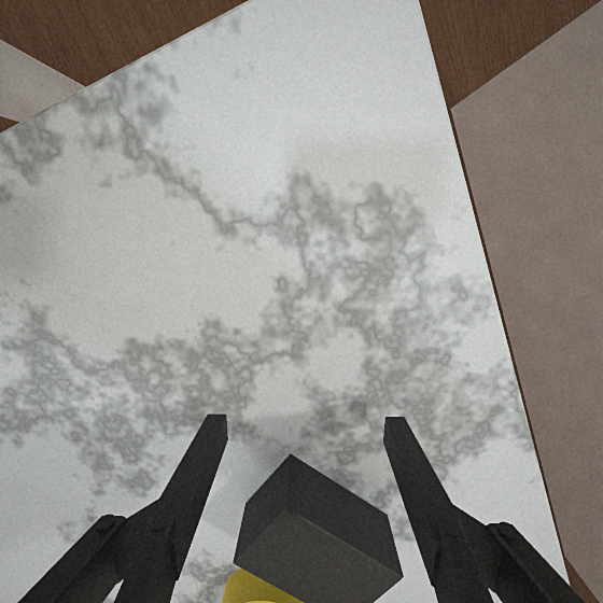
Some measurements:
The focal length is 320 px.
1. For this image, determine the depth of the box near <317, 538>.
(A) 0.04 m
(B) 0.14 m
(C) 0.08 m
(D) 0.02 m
B
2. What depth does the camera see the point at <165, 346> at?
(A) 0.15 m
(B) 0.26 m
A
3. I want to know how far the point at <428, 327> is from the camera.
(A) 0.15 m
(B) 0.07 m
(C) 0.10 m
A
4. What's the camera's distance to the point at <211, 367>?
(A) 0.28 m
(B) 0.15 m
B
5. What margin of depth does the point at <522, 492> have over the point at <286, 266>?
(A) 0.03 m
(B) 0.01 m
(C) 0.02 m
A
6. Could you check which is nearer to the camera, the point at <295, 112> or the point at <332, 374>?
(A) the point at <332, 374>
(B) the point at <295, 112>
B
